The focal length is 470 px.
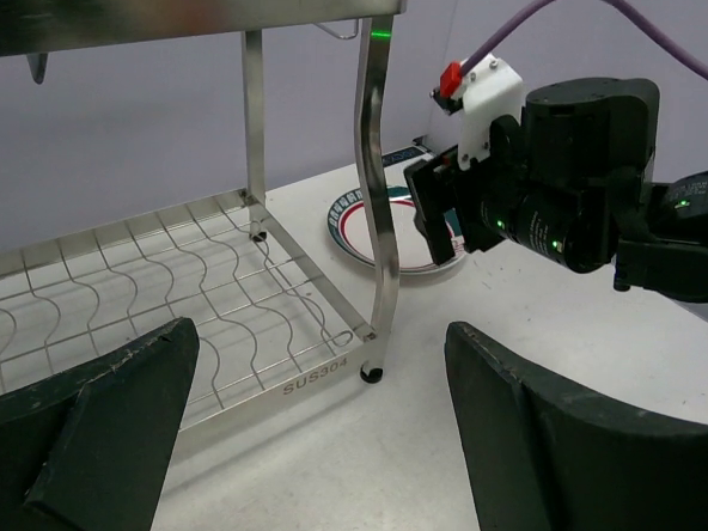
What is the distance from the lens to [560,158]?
298 millimetres

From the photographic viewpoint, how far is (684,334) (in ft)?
1.91

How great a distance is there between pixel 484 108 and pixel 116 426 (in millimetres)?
331

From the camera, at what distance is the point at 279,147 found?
28.29 inches

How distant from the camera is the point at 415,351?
522 mm

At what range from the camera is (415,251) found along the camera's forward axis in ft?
2.13

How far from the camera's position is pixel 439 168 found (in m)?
0.39

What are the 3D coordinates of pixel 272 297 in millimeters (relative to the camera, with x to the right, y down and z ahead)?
(-98, 38, 559)

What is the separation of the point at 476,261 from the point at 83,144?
0.52 meters

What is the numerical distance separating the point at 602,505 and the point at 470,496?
39.1 cm

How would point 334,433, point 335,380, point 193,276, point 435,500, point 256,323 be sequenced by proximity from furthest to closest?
point 193,276, point 256,323, point 335,380, point 334,433, point 435,500

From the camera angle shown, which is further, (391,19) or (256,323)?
(256,323)

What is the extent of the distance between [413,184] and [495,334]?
0.805 ft

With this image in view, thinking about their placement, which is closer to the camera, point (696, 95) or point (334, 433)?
point (334, 433)

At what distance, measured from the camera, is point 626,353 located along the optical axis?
1.805 feet

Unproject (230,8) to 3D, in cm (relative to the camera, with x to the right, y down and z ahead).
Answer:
(-5.6, -11.5, 21.0)

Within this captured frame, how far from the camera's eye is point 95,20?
18.3 cm

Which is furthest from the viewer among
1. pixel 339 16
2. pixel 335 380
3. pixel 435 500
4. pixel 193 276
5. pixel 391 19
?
pixel 193 276

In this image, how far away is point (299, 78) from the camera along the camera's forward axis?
2.202 ft

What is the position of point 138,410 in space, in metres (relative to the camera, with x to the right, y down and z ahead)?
(-0.050, 0.034, 0.105)

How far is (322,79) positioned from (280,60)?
7.9cm

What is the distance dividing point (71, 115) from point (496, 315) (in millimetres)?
548

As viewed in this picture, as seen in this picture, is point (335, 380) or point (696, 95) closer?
point (335, 380)
